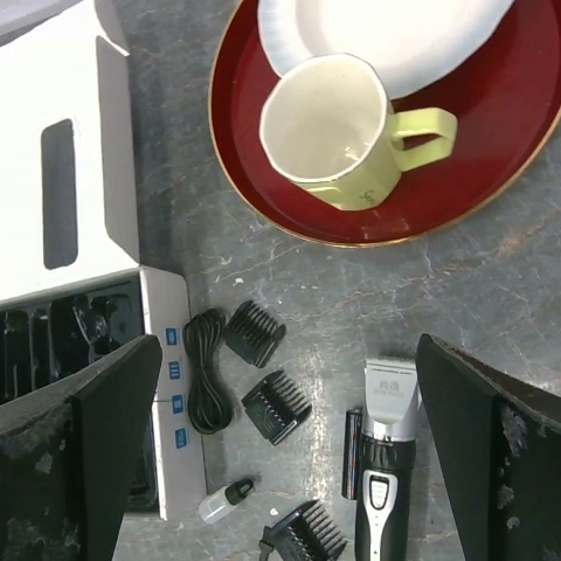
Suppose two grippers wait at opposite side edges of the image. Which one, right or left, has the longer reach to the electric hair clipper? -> Left.
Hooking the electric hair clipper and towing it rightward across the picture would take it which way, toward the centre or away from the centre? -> Away from the centre.
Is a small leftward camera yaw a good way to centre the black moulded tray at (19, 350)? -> Yes.
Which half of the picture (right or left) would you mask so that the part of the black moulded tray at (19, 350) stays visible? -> Right.
